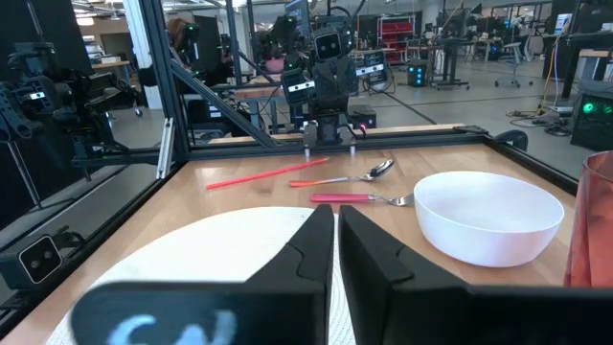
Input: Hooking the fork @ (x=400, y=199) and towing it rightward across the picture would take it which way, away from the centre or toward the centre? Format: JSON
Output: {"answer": "away from the centre"}
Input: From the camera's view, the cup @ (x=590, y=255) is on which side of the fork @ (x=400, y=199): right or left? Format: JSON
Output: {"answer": "right"}
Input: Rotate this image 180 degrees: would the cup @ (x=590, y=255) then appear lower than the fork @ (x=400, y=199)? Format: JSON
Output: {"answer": "no"}
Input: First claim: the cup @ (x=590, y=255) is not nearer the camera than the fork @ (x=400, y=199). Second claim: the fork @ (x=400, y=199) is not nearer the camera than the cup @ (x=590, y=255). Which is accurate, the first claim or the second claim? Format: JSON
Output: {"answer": "the second claim"}
